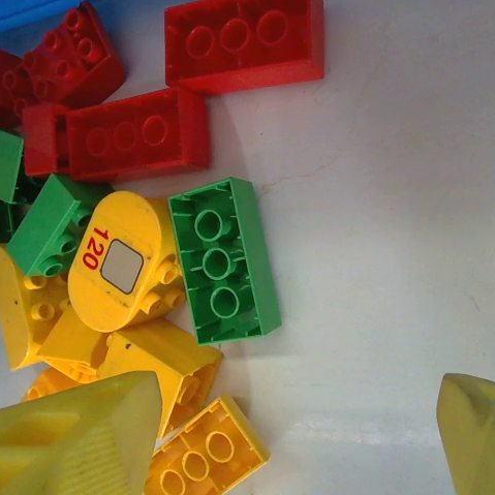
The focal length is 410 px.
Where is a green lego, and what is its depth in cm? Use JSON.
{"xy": [233, 301], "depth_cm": 17.0}
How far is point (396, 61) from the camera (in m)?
0.158
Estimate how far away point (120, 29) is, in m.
0.203
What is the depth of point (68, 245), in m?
0.191
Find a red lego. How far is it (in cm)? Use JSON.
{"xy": [226, 44], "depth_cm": 16.0}
